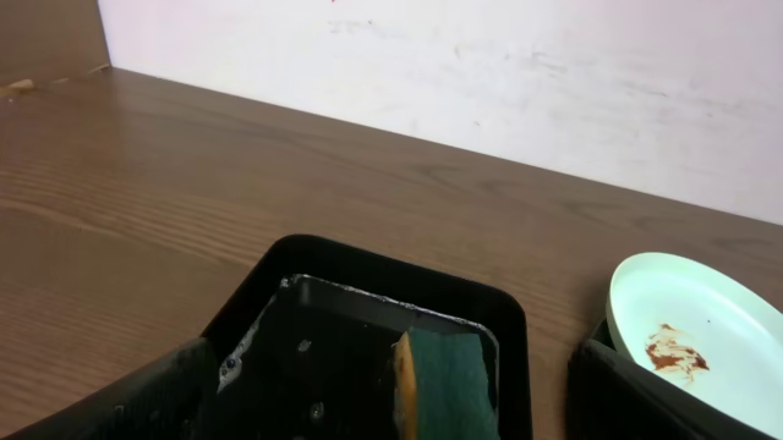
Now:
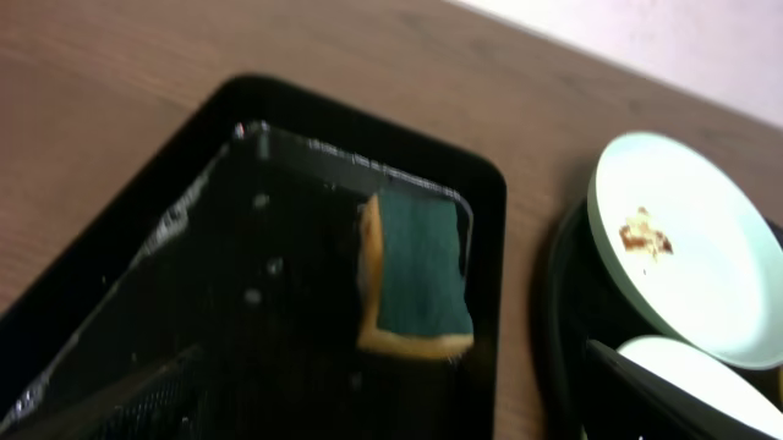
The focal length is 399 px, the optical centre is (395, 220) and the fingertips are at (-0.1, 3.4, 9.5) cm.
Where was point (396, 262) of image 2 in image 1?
[430, 398]
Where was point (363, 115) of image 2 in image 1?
[391, 261]
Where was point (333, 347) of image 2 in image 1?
out of view
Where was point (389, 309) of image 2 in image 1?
out of view
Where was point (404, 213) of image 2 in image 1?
[433, 349]
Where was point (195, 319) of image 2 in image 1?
out of view
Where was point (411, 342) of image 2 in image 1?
out of view
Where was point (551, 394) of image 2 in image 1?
out of view
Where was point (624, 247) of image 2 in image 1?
[654, 365]
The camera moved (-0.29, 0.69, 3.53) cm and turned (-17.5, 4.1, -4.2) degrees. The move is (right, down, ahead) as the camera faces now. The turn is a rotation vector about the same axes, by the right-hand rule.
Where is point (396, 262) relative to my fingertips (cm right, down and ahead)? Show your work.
Match in image 1: (430, 398)
Lens distortion: small
With the camera's turn undone = (430, 398) rotated by (17.5, -4.1, 4.2) degrees = (392, 266)
Shift in x = 392 − 396 = -4 px, too small to triangulate
Estimated depth ≈ 20.8 cm
Right of the camera = (x − centre x) × depth / focal length = (396 − 395) × 20.8 / 399 = 0.1 cm
Down from the camera = (y − centre y) × depth / focal length = (262 − 220) × 20.8 / 399 = 2.2 cm
From the fingertips = (right, down, depth) − fingertips = (0.1, 2.2, 20.8) − (-0.1, 3.4, 9.5) = (0.2, -1.2, 11.3) cm
Between the fingers? no
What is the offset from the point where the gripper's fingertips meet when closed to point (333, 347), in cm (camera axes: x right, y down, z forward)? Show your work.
Match in image 1: out of view, so can't triangulate
Estimated depth ≈ 20.2 cm
Right of the camera = (x − centre x) × depth / focal length = (333 − 395) × 20.2 / 399 = -3.1 cm
Down from the camera = (y − centre y) × depth / focal length = (347 − 220) × 20.2 / 399 = 6.4 cm
From the fingertips = (right, down, depth) − fingertips = (-3.1, 6.4, 20.2) − (-0.1, 3.4, 9.5) = (-3.0, 3.0, 10.7) cm
Between the fingers? no
